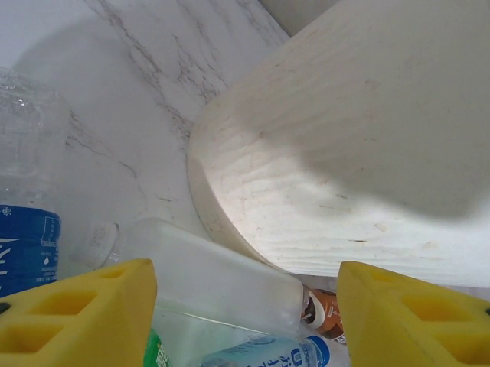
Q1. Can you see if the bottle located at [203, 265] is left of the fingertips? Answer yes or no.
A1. Yes.

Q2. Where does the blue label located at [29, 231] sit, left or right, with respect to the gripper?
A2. Left.

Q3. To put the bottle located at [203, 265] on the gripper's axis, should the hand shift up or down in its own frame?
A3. Down.

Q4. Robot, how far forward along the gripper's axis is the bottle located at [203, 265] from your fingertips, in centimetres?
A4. 10.5 cm.

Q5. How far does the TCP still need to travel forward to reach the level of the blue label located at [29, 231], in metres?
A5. 0.043 m.

